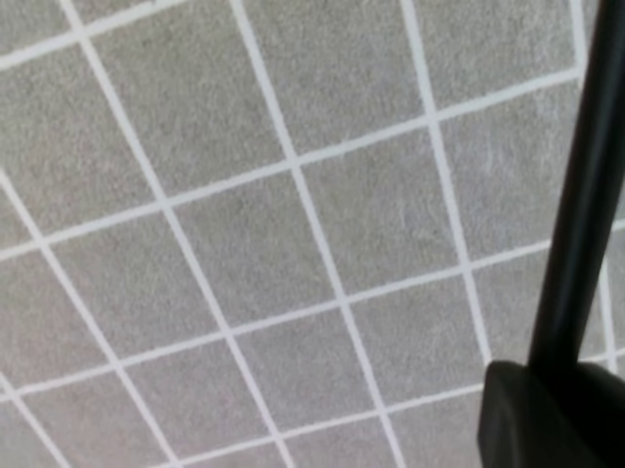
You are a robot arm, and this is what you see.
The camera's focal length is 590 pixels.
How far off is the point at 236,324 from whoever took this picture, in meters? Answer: 0.191 m.
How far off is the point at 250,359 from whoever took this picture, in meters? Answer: 0.198 m.
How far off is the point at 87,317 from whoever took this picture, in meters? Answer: 0.190 m.
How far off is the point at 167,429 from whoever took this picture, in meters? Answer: 0.214 m.
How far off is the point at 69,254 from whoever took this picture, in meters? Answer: 0.180 m.
